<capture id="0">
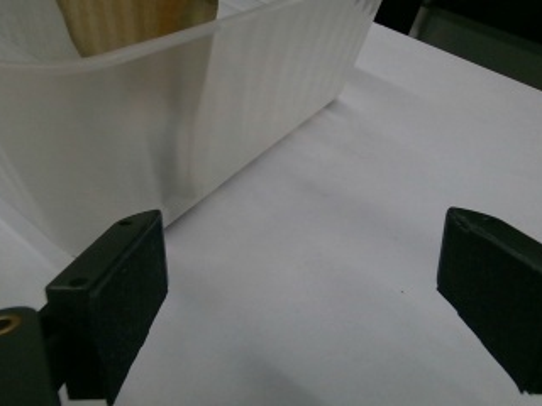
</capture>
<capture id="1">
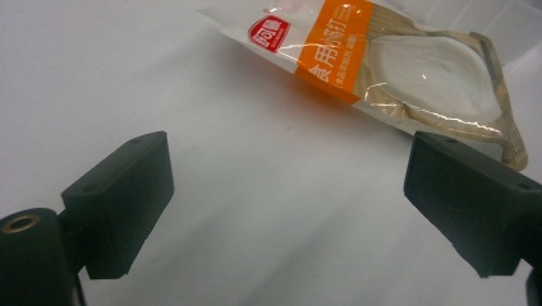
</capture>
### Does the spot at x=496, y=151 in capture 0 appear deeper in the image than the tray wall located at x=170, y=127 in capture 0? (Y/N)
Y

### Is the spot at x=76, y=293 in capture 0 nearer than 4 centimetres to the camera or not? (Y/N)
N

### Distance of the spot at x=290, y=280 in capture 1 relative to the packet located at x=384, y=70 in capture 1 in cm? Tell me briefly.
About 13.4 centimetres apart.

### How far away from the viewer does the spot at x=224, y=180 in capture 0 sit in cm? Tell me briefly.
Somewhere near 18.8 centimetres.

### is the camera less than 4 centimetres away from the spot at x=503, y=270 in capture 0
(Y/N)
N

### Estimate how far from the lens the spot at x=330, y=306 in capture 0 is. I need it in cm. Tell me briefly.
It's about 15.8 centimetres away.

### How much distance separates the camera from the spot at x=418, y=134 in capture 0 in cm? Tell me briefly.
Estimated at 26.3 centimetres.

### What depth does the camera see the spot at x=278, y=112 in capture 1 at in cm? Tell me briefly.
I'd say 15.6 centimetres.

